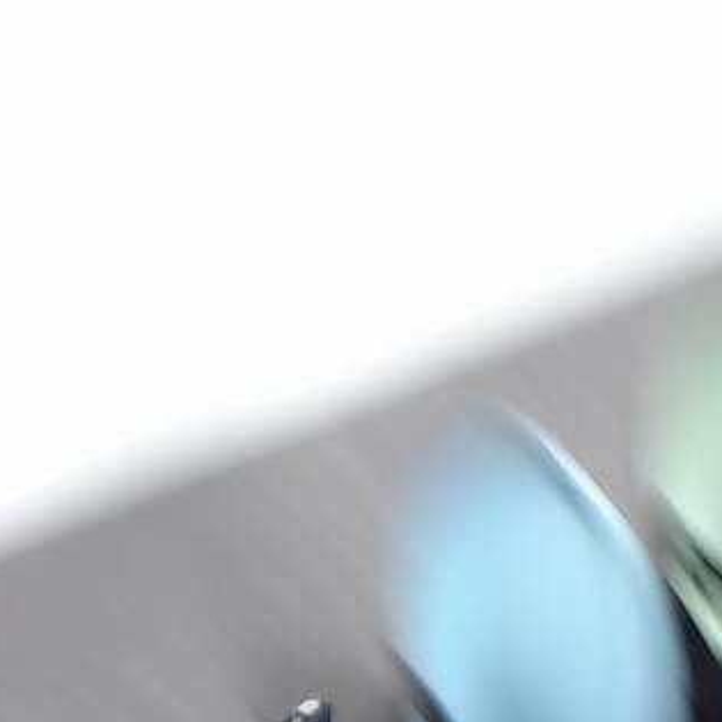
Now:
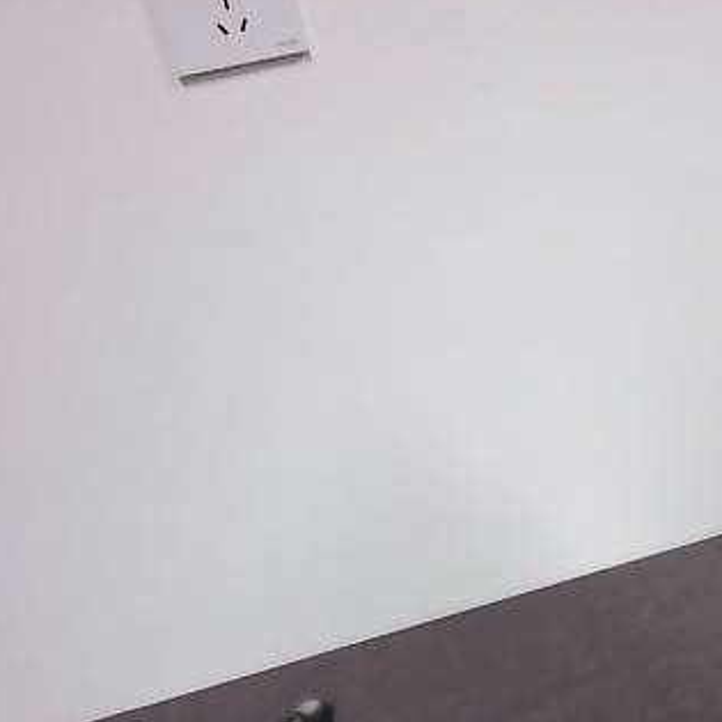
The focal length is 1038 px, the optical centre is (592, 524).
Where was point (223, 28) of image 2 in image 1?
out of view
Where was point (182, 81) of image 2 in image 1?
out of view
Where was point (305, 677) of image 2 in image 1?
out of view
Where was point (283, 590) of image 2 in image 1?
out of view
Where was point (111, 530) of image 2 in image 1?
out of view
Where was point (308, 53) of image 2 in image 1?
out of view
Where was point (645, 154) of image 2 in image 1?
out of view
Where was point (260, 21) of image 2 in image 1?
out of view
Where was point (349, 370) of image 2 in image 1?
out of view
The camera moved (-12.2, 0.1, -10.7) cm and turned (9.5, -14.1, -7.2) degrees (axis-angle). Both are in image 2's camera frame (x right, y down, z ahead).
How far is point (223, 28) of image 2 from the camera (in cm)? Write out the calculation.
In image 1: out of view, so can't triangulate
Depth by eye: about 69.8 cm
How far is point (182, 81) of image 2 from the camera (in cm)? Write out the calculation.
In image 1: out of view, so can't triangulate
Depth by eye: about 70.5 cm
